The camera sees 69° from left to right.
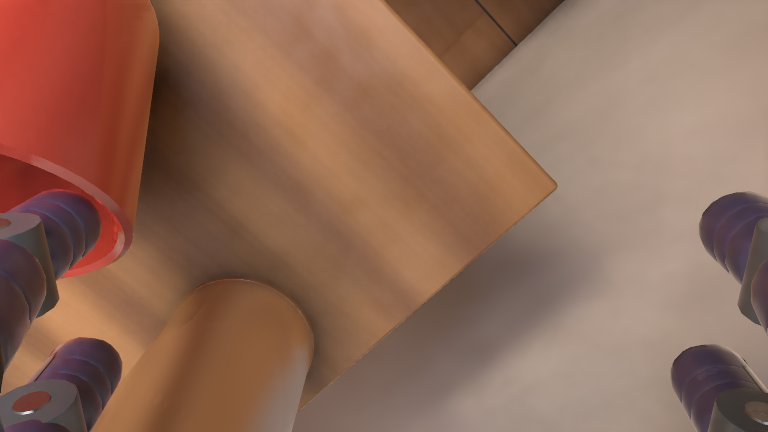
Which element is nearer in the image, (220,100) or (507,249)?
(220,100)

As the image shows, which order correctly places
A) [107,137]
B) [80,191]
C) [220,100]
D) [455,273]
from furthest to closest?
[455,273] > [220,100] > [80,191] > [107,137]

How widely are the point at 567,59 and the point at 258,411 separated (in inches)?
23.65

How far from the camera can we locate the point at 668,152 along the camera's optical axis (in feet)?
1.139

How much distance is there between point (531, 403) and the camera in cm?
27.7

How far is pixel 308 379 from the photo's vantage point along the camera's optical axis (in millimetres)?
268

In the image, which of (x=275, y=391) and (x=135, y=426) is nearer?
(x=135, y=426)

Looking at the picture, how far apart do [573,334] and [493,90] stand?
616 millimetres

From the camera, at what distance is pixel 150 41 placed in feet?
0.612

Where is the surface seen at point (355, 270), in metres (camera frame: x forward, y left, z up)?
(0.248, 0.013, -0.024)

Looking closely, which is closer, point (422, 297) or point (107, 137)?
point (107, 137)

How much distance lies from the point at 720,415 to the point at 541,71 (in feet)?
2.115

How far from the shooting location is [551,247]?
1.223 feet

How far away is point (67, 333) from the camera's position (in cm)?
26.3

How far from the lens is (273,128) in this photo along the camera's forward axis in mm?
227

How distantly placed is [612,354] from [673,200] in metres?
0.103

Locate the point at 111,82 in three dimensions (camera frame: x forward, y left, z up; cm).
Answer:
(15.8, 7.7, 3.8)

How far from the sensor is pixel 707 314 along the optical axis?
23.4 centimetres

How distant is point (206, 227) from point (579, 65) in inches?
19.72

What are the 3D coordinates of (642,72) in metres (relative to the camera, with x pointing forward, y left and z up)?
(0.467, -0.217, 0.120)

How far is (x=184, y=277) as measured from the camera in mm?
251

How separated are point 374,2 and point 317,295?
12.7cm

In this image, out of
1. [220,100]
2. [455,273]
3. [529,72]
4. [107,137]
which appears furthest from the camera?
[529,72]
